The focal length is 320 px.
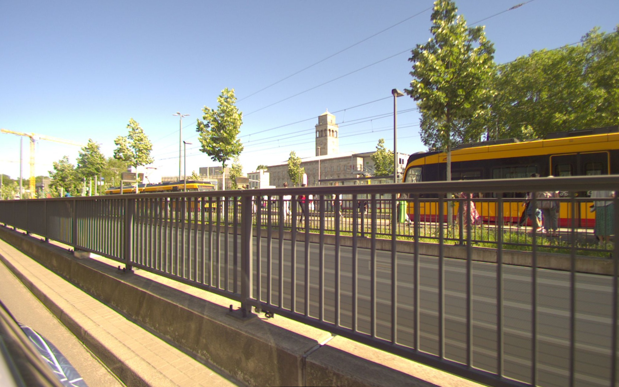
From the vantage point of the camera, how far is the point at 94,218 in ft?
16.6

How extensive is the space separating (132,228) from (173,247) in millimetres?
11386

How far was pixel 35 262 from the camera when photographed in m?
7.03

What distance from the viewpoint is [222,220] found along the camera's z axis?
1358cm

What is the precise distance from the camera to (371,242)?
813 centimetres

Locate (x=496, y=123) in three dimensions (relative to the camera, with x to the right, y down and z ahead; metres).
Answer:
(21.26, -7.39, 35.67)

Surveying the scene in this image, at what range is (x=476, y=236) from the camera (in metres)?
6.70

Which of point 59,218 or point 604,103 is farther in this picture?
point 604,103

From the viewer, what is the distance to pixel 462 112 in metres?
8.43

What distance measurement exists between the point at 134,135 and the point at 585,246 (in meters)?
23.5

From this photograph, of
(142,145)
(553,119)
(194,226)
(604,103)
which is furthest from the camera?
(553,119)

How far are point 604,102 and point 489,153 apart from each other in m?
26.5

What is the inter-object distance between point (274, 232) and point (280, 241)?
56 centimetres

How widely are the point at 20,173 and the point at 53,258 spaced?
77.4m

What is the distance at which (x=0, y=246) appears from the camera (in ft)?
31.9

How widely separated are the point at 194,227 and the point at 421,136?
4372 cm

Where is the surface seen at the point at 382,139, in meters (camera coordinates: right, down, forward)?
(6.44, -4.27, 26.54)

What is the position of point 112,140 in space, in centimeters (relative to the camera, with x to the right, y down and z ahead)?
(-1227, -321, 2057)

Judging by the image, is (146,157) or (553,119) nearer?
(146,157)

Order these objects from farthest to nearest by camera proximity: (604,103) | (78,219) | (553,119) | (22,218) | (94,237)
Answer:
(553,119), (604,103), (22,218), (78,219), (94,237)

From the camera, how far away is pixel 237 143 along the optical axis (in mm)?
14620

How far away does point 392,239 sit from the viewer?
811cm

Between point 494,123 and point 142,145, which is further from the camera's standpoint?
point 494,123
